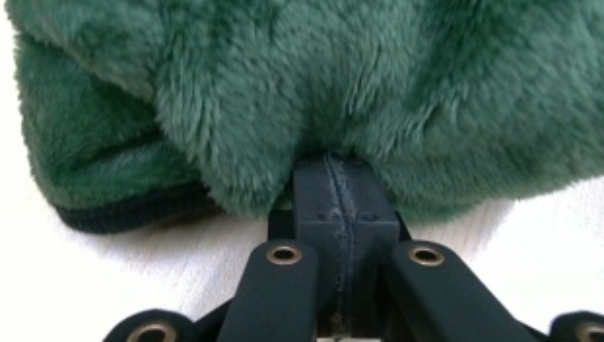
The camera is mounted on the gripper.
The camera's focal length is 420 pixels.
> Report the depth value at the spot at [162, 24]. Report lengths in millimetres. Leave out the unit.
90
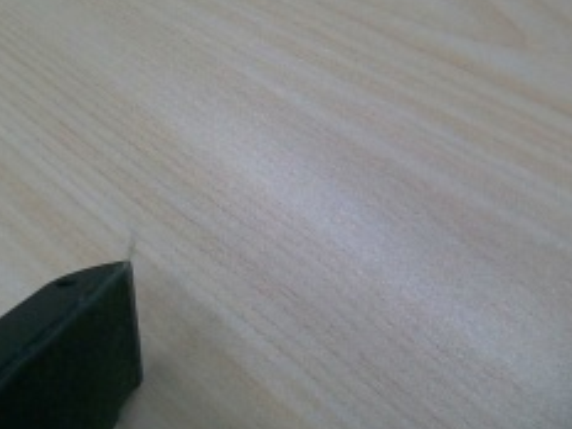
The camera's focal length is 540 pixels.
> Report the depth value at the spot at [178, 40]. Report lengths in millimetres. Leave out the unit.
143
